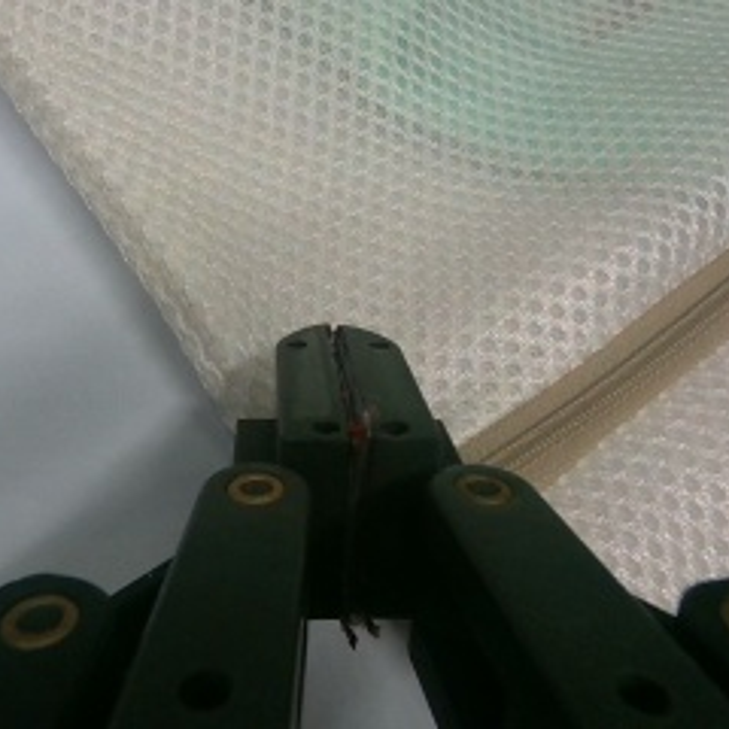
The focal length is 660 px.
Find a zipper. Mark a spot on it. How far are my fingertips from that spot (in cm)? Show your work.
Where the fingertips would meet: pixel (329, 376), depth ≈ 11.2 cm
Zipper: pixel (675, 344), depth ≈ 11.5 cm
Ahead = object depth - fingertip depth = 11.5 - 11.2 = 0.3 cm
Right of the fingertips ≈ 6.1 cm
Down from the fingertips ≈ -0.6 cm
Straight-line distance = sqrt(ahead^2 + right^2 + down^2) = sqrt(0.3^2 + 6.1^2 + (-0.6)^2) = 6.1 cm
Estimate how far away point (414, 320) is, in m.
0.107
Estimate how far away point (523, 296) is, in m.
0.108
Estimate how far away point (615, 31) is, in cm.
16.1
